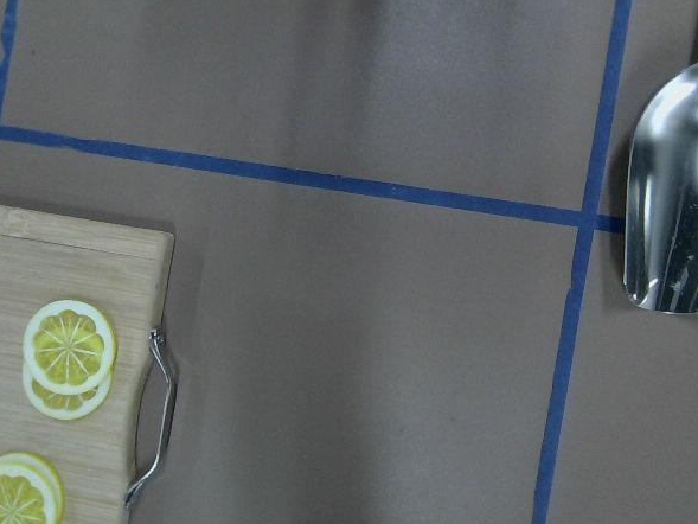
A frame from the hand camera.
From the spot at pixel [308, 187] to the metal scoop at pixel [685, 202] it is 22 centimetres.
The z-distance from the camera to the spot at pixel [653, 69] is 34 centimetres.
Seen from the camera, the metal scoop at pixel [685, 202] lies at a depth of 31 centimetres.
